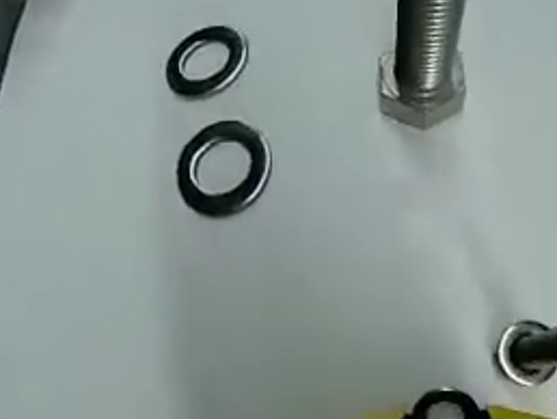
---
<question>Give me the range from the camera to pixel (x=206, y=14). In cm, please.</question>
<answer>about 19.7 cm</answer>
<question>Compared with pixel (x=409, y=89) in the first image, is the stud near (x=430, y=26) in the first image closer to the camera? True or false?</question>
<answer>true</answer>
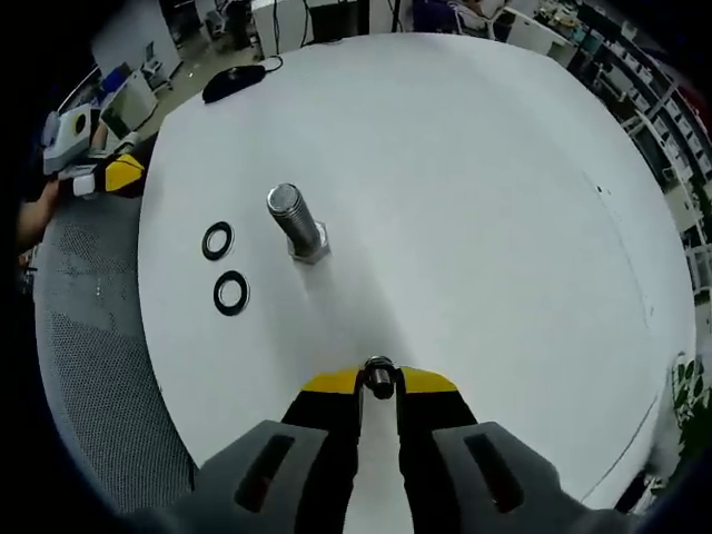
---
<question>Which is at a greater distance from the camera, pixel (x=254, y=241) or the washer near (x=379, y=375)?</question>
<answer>pixel (x=254, y=241)</answer>
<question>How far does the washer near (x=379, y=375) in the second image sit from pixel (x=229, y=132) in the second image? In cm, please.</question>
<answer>about 30.3 cm</answer>
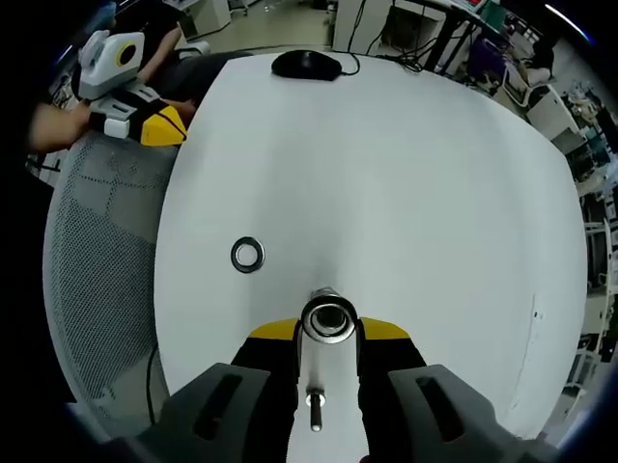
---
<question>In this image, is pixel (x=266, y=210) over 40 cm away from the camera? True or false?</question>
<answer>false</answer>
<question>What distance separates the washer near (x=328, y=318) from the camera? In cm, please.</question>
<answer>about 12.6 cm</answer>
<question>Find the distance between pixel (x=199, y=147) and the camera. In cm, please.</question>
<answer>about 22.4 cm</answer>
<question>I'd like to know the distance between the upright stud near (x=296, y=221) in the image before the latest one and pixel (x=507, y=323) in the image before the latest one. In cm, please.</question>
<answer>about 16.7 cm</answer>
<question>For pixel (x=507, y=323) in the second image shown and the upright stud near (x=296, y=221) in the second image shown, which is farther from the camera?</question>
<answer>pixel (x=507, y=323) in the second image shown</answer>
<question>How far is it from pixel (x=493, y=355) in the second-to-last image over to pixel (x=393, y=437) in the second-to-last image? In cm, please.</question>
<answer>about 9.6 cm</answer>
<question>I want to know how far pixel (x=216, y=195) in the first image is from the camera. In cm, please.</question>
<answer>about 16.0 cm</answer>
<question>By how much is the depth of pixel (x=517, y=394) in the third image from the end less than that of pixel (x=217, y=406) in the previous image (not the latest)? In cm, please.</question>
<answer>2.1 cm</answer>
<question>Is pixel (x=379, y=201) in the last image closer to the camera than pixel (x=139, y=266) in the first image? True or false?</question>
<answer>false</answer>
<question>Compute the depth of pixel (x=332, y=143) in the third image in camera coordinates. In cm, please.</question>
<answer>about 22.9 cm</answer>
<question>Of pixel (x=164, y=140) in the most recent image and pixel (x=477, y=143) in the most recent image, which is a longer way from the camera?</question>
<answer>pixel (x=477, y=143) in the most recent image</answer>
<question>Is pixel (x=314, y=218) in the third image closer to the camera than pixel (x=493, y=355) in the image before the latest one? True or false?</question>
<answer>false</answer>
